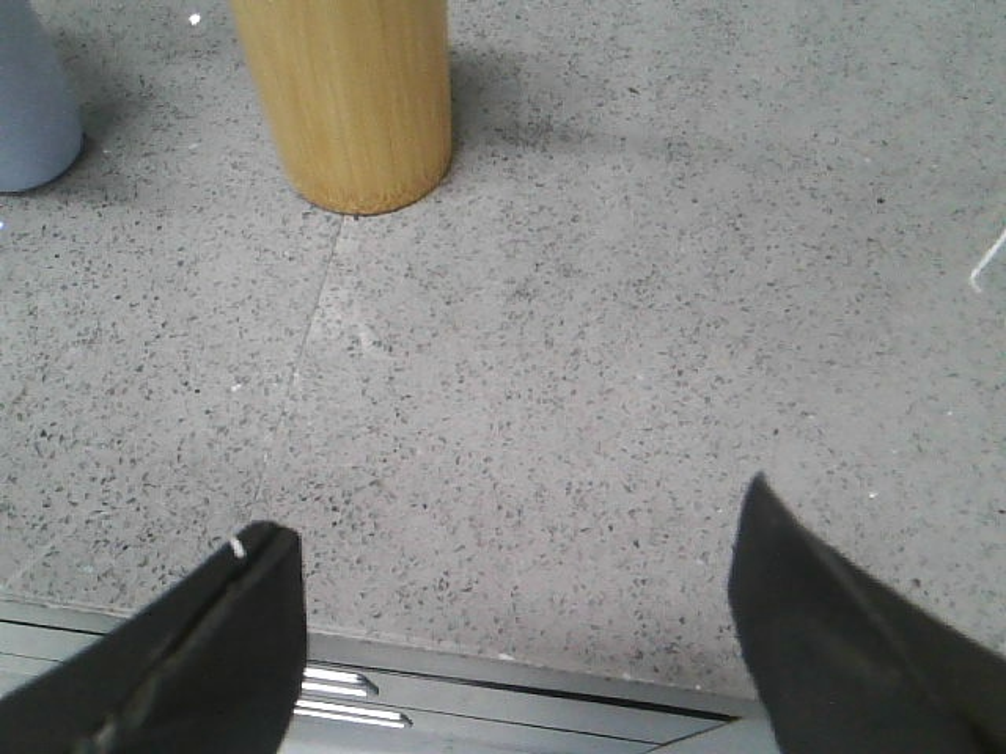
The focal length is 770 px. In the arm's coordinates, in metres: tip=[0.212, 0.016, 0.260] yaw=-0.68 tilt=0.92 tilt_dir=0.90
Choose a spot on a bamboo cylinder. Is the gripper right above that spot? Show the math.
Bamboo cylinder: at (351, 74)
Spot straight below the gripper: (523, 715)
Offset right in the picture ≈ -0.056 m
Offset up in the picture ≈ 0.201 m
Picture right, in the arm's axes = (cos(yaw), sin(yaw)) = (cos(-0.68), sin(-0.68)) = (0.778, -0.629)
Picture up, in the arm's axes = (-sin(yaw), cos(yaw)) = (0.629, 0.778)
Move = offset right * picture right + offset up * picture up = -0.056 * (0.778, -0.629) + 0.201 * (0.629, 0.778) = (0.083, 0.192) m
New position = tip + move = (0.212, 0.016) + (0.083, 0.192) = (0.295, 0.208) m
Length of the move = sqrt(0.083^2 + 0.192^2) = 0.209 m
Lined up (within 0.02 m)? 0.209 >= 0.02, so no
